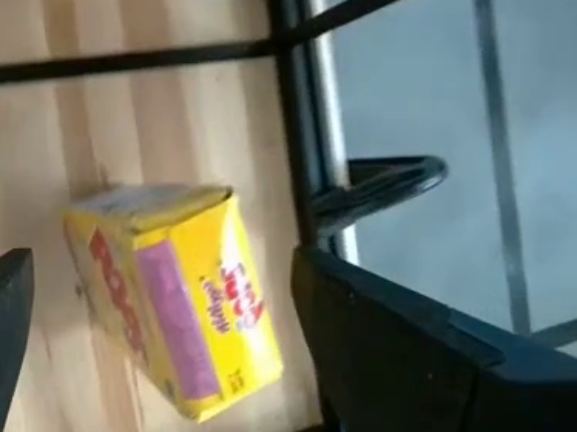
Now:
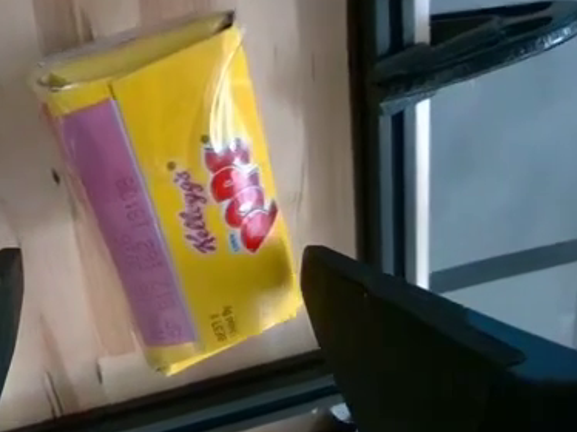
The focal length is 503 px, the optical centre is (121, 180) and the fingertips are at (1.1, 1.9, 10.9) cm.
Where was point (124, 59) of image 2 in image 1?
[171, 215]
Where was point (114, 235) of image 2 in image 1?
[170, 324]
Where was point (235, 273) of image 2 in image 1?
[241, 345]
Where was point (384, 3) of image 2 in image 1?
[314, 161]
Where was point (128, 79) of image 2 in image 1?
[177, 228]
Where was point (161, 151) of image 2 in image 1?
[196, 270]
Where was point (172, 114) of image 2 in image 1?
[202, 248]
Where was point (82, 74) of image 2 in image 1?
[148, 225]
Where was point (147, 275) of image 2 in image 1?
[188, 350]
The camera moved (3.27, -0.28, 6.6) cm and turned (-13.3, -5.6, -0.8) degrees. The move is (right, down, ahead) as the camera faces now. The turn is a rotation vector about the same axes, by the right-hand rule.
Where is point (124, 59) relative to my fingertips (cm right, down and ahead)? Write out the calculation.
Same point in image 1: (171, 215)
Lens distortion: small
Corrected for the turn = (171, 215) rotated by (13.3, 5.6, 0.8) degrees = (223, 98)
Shift in x = 223 − 124 = 99 px
Pixels from centre = 223 − 121 = 102 px
Depth = (focal length × move right − pixels from centre × move ahead) / shift = (503 × 3.27 − 102 × 6.6) / 99 = (1644.81 − 673.2) / 99 = 971.61 / 99 = 9.8 cm
Right of the camera = (x − centre x) × depth / focal length = (124 − 121) × 9.8 / 503 = 0.1 cm
Down from the camera = (y − centre y) × depth / focal length = (59 − 180) × 9.8 / 503 = -2.4 cm
Offset = (right, down, depth) − fingertips = (0.1, -2.4, 9.8) − (1.1, 1.9, 10.9) = (-1.0, -4.3, -1.1) cm
Between the fingers? no
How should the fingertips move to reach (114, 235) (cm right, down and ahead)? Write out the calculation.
Same point in image 1: (170, 324)
Lens distortion: small
Corrected for the turn = (170, 324) rotated by (13.3, 5.6, 0.8) degrees = (216, 206)
Shift in x = 216 − 114 = 102 px
Pixels from centre = 216 − 121 = 95 px
Depth = (focal length × move right − pixels from centre × move ahead) / shift = (503 × 3.27 − 95 × 6.6) / 102 = (1644.81 − 627) / 102 = 1017.81 / 102 = 10.0 cm
Right of the camera = (x − centre x) × depth / focal length = (114 − 121) × 10.0 / 503 = -0.1 cm
Down from the camera = (y − centre y) × depth / focal length = (235 − 180) × 10.0 / 503 = 1.1 cm
Offset = (right, down, depth) − fingertips = (-0.1, 1.1, 10.0) − (1.1, 1.9, 10.9) = (-1.2, -0.8, -0.9) cm
Between the fingers? maybe
